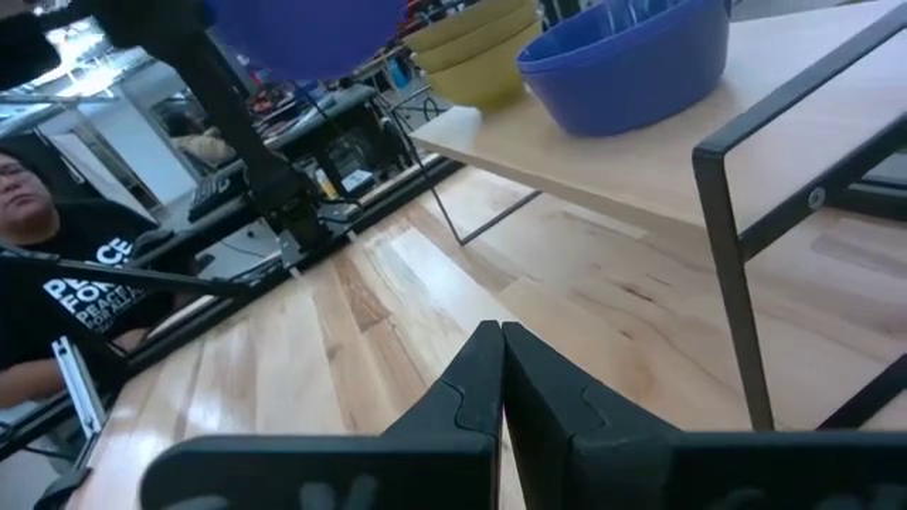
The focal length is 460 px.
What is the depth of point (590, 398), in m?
0.068
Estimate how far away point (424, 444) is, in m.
0.036
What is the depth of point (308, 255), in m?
0.742
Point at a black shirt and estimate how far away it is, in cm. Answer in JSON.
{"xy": [115, 309], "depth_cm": 72.7}
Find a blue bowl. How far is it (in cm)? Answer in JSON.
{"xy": [625, 64], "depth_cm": 22.1}
